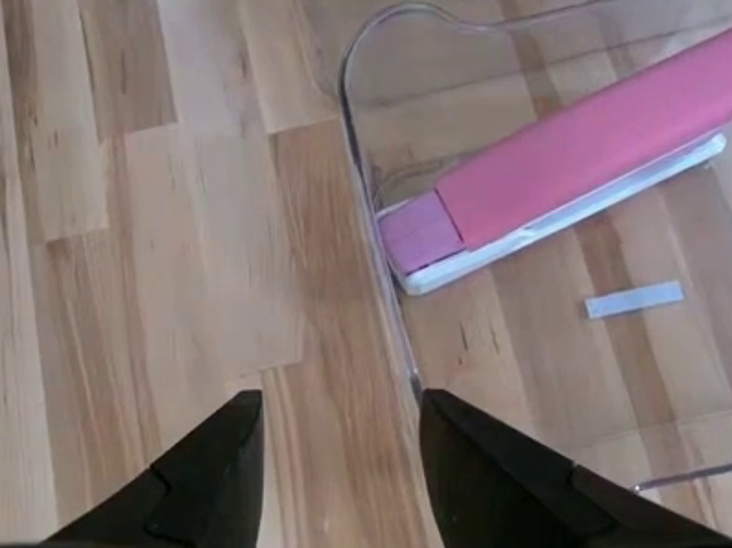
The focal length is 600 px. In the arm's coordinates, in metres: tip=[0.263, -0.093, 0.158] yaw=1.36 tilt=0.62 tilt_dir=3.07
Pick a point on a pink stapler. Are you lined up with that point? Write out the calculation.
Pink stapler: at (633, 135)
Going straight down, the gripper lands at: (353, 447)
Offset right in the picture ≈ 0.106 m
Offset up in the picture ≈ 0.109 m
Picture right, in the arm's axes = (cos(yaw), sin(yaw)) = (cos(1.36), sin(1.36)) = (0.209, 0.978)
Picture up, in the arm's axes = (-sin(yaw), cos(yaw)) = (-0.978, 0.209)
Move = offset right * picture right + offset up * picture up = 0.106 * (0.209, 0.978) + 0.109 * (-0.978, 0.209) = (-0.084, 0.126) m
Goal = tip + move = (0.263, -0.093) + (-0.084, 0.126) = (0.179, 0.033) m
Length of the move = sqrt((-0.084)^2 + 0.126^2) = 0.151 m
Lined up (within 0.02 m)? 0.151 >= 0.02, so no
